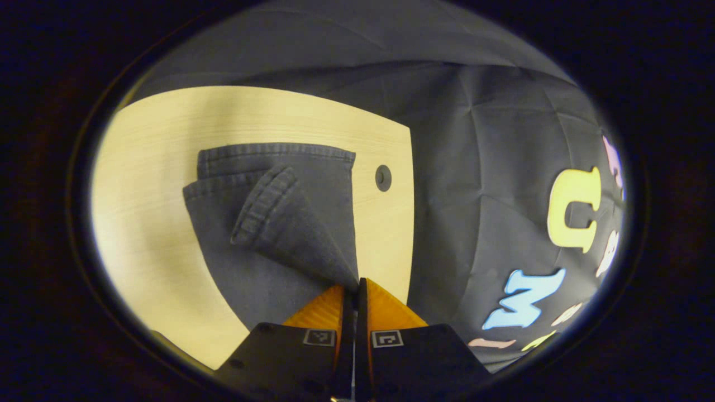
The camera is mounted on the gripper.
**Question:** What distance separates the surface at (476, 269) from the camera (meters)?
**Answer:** 0.561

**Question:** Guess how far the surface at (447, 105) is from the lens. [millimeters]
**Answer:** 647

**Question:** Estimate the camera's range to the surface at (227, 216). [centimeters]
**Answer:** 15.3

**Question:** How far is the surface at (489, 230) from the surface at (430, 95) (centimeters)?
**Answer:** 76.4

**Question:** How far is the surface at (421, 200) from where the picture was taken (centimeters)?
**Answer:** 71.8

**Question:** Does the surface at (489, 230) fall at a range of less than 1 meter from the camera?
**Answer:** yes

